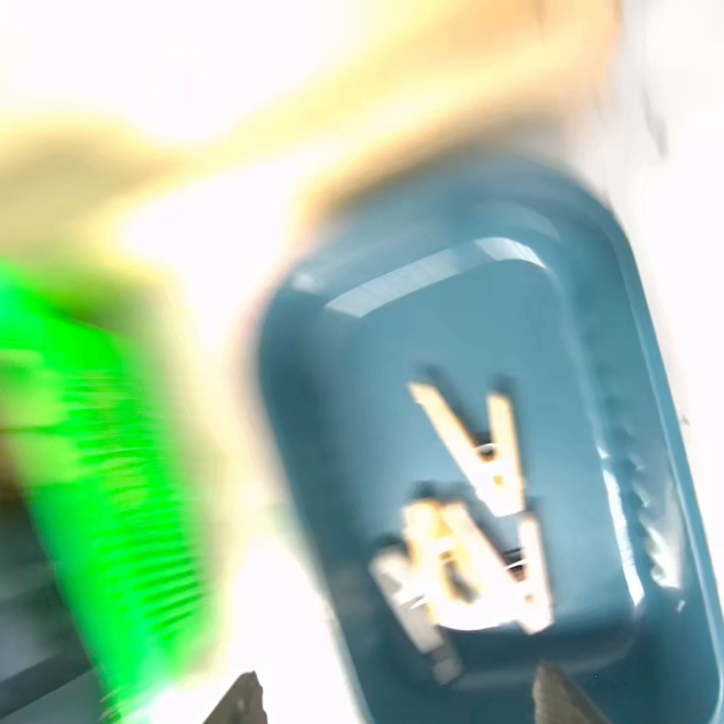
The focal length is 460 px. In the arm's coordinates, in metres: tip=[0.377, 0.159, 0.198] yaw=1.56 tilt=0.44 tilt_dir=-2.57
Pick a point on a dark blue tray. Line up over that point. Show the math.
Dark blue tray: at (472, 283)
Where the gripper would land: (470, 490)
Gap right in the image ≈ -0.001 m
Gap up in the image ≈ 0.107 m
Image right, in the arm's axes = (cos(yaw), sin(yaw)) = (cos(1.56), sin(1.56)) = (0.011, 1.000)
Image up, in the arm's axes = (-sin(yaw), cos(yaw)) = (-1.000, 0.011)
Move = gap right × image right + gap up × image up = -0.001 × (0.011, 1.000) + 0.107 × (-1.000, 0.011) = (-0.107, 0.000) m
Goal = tip + move = (0.377, 0.159) + (-0.107, 0.000) = (0.270, 0.159) m
Length of the move = √((-0.107)² + 0.000²) = 0.107 m
Lined up to begin with (within 0.02 m)? 0.107 ≥ 0.02, so no
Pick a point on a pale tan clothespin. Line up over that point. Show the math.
Pale tan clothespin: at (494, 477)
Where the gripper would land: (470, 490)
Gap right in the image ≈ 0.014 m
Gap up in the image ≈ 0.008 m
Image right, in the arm's axes = (cos(yaw), sin(yaw)) = (cos(1.56), sin(1.56)) = (0.011, 1.000)
Image up, in the arm's axes = (-sin(yaw), cos(yaw)) = (-1.000, 0.011)
Move = gap right × image right + gap up × image up = 0.014 × (0.011, 1.000) + 0.008 × (-1.000, 0.011) = (-0.008, 0.014) m
Goal = tip + move = (0.377, 0.159) + (-0.008, 0.014) = (0.369, 0.173) m
Length of the move = √((-0.008)² + 0.014²) = 0.016 m
Lined up to begin with (within 0.02 m)? 0.016 < 0.02, so yes
